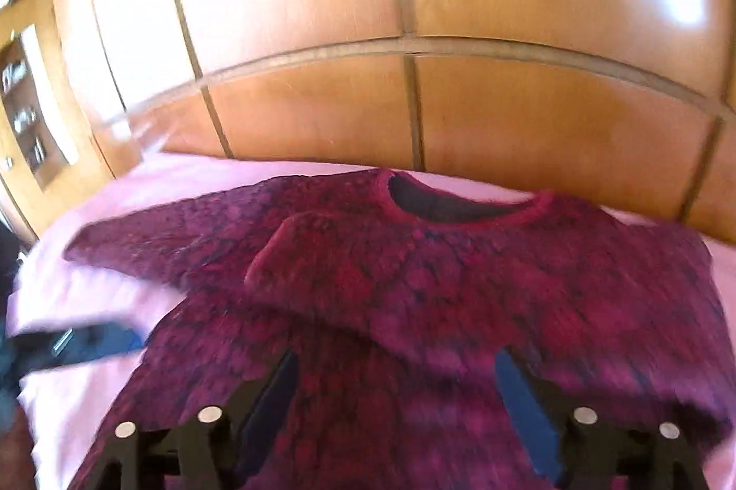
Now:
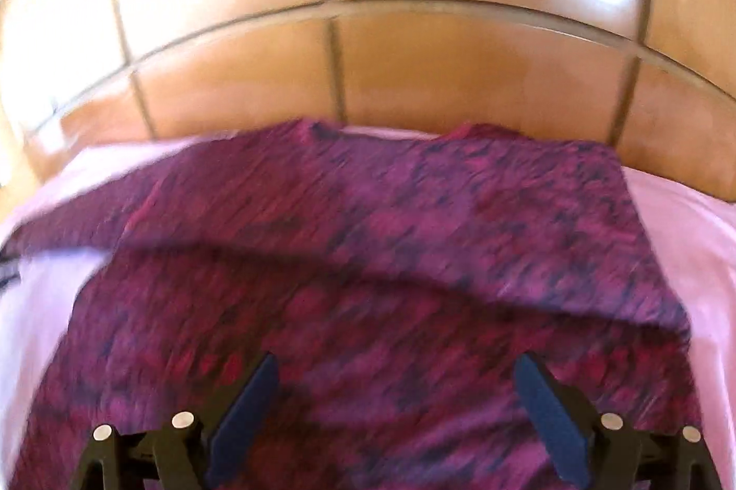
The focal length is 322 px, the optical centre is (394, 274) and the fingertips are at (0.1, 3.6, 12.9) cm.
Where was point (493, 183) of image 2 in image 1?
[557, 258]
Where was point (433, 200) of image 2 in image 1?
[493, 272]
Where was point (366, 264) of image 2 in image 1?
[409, 336]
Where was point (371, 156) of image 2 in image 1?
[440, 216]
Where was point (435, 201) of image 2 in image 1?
[495, 274]
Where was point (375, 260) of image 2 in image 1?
[420, 333]
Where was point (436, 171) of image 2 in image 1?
[502, 240]
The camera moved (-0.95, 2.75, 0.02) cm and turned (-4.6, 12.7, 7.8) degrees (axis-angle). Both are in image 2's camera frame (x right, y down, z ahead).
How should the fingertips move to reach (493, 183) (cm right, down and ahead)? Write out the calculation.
Same point in image 1: (557, 258)
Lens distortion: too large to triangulate
Depth by eye ≈ 21.8 cm
Right of the camera ≈ 7.1 cm
Down from the camera ≈ -6.6 cm
Offset = (right, down, depth) - fingertips = (7.1, -6.6, 21.8) - (0.1, 3.6, 12.9) = (7.0, -10.2, 8.9) cm
Between the fingers? no
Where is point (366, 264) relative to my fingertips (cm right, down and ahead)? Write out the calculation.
Same point in image 1: (409, 336)
Lens distortion: small
With the camera's turn undone = (409, 336) rotated by (4.6, -12.7, -7.8) degrees = (344, 312)
Disparity in y = 312 - 264 = 48 px
Pixels from centre = 312 - 274 = 38 px
Depth = (focal length × move down - pixels from centre × move ahead) / disparity = (322 × 2.75 - 38 × 0.02) / 48 = (885.5 - 0.76) / 48 = 884.74 / 48 = 18.4 cm
Right of the camera = (x - centre x) × depth / focal length = (366 - 394) × 18.4 / 322 = -1.6 cm
Down from the camera = (y - centre y) × depth / focal length = (264 - 274) × 18.4 / 322 = -0.6 cm
Offset = (right, down, depth) - fingertips = (-1.6, -0.6, 18.4) - (0.1, 3.6, 12.9) = (-1.7, -4.2, 5.5) cm
Between the fingers? no
